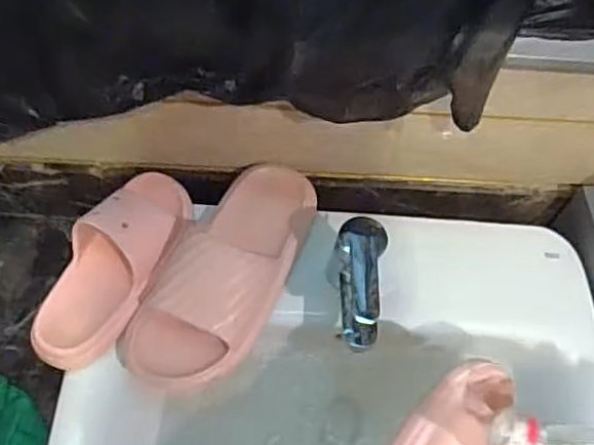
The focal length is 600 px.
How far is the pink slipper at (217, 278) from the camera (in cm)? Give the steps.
Opposite edges: (280, 166), (163, 389)
Physical size across the line of sight: about 25.2 cm
Size in the image = sqrt((280 - 163)^2 + (389 - 166)^2) = 252 px
Distance = focal length * physical size / size in the image = 600 * 25.2 / 252 = 60.0 cm
